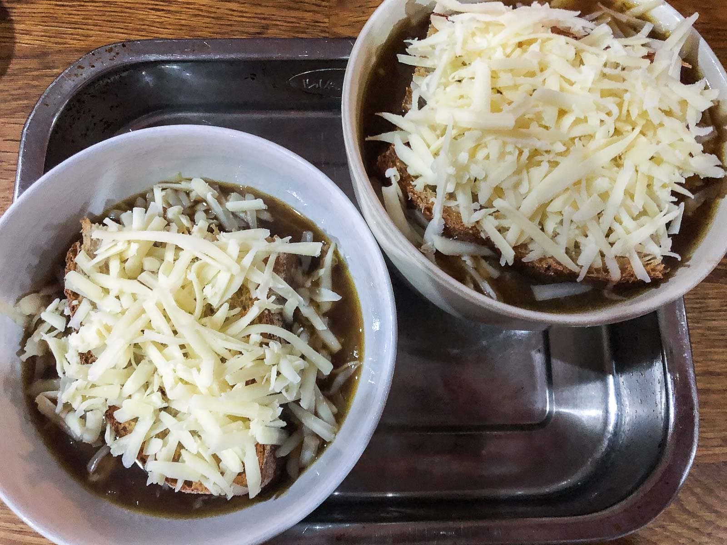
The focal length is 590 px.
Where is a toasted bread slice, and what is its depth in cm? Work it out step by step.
Position in the image: (520, 251)
Endpoints: (376, 166), (662, 278)
Span in the image = √((662 − 376)² + (278 − 166)²) = 307 px
Actual span ≈ 11.0 cm
Depth = focal length × actual span / span in the image = 590 × 11.0 / 307 = 21.1 cm
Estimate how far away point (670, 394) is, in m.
0.239
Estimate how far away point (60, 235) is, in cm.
22.6
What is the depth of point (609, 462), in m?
0.249
